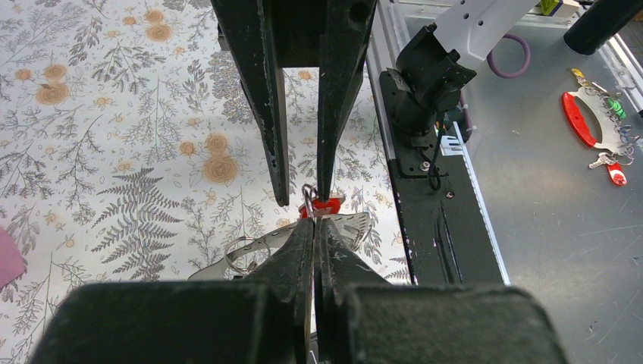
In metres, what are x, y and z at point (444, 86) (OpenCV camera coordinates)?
(0.144, -0.117, 0.385)

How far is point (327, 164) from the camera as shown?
0.14m

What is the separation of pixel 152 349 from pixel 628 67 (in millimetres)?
936

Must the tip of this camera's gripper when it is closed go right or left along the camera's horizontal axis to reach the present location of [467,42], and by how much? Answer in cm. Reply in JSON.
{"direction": "right", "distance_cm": 16.0}

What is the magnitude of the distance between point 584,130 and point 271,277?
67.5cm

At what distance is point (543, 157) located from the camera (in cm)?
52.3

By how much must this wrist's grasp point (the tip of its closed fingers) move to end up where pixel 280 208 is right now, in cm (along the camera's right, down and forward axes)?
(-5.3, 1.2, 27.4)

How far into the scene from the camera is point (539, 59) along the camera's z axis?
24.98 inches

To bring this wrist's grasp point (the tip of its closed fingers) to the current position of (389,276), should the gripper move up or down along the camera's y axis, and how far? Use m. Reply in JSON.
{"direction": "down", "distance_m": 0.094}

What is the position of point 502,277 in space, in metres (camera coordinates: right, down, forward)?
(0.233, 0.119, 0.420)

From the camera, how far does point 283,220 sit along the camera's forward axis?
41.8 cm

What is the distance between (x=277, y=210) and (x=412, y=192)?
0.619 ft

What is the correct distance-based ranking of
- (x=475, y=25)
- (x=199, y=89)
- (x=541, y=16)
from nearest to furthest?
(x=475, y=25)
(x=199, y=89)
(x=541, y=16)

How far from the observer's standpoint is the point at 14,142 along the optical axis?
413mm

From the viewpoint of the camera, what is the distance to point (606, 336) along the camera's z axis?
1.330ft

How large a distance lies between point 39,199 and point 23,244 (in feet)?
0.18

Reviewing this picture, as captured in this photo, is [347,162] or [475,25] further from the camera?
[347,162]

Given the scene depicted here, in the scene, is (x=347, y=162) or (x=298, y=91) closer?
(x=347, y=162)

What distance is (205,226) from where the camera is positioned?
0.40 m

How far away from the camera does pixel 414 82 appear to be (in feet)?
1.32

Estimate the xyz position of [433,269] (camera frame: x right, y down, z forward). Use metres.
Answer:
(0.141, 0.107, 0.414)

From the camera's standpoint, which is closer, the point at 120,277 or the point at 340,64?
the point at 340,64

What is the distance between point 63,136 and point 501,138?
2.111 ft

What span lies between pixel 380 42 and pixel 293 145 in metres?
0.28

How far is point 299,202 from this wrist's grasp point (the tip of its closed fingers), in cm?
28.4

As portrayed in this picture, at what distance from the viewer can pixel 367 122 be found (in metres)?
0.51

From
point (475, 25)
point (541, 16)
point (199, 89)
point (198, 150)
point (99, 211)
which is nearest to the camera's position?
point (475, 25)
